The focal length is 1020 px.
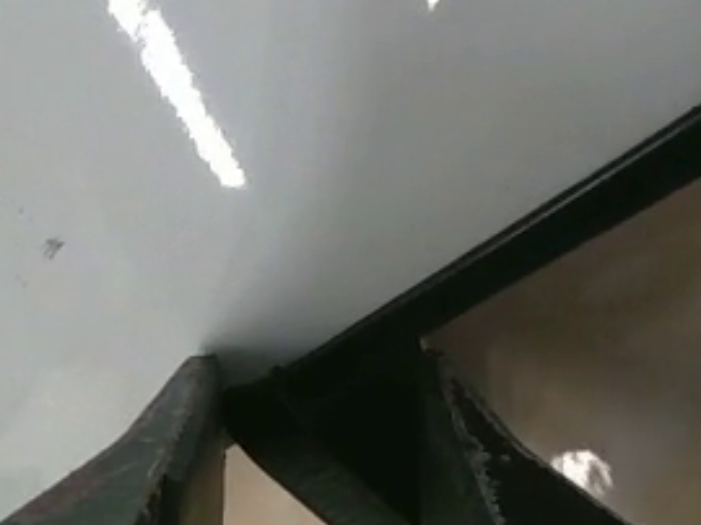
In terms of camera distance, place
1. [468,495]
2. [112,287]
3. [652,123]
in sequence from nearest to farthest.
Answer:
[468,495] → [652,123] → [112,287]

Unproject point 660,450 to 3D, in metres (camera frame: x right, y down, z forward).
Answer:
(0.040, 0.025, 0.133)

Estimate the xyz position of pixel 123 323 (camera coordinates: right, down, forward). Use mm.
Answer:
(-38, 10, 171)

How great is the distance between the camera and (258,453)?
0.147 meters

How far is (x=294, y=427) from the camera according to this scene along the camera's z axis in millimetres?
140

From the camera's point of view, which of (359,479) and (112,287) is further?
(112,287)

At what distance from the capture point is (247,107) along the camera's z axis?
0.481 ft

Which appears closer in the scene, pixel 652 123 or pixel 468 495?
pixel 468 495

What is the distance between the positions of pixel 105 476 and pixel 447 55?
0.069 metres

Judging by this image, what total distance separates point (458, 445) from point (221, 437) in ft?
0.085

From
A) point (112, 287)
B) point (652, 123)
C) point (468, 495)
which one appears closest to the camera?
point (468, 495)

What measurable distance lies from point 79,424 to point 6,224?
39 millimetres

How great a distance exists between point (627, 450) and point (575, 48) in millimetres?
54

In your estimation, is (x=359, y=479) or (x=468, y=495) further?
(x=359, y=479)

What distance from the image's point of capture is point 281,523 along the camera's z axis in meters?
0.200

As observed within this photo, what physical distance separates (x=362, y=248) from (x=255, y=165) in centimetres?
2.0

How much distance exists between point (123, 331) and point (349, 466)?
2.10 inches

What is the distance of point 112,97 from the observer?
155 mm

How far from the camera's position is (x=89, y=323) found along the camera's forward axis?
17.5 cm

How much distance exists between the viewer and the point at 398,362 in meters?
0.143

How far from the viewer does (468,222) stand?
140mm

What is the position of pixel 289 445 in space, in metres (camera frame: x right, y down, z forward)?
(-0.008, 0.025, 0.141)

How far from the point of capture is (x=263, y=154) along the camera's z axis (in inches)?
5.83
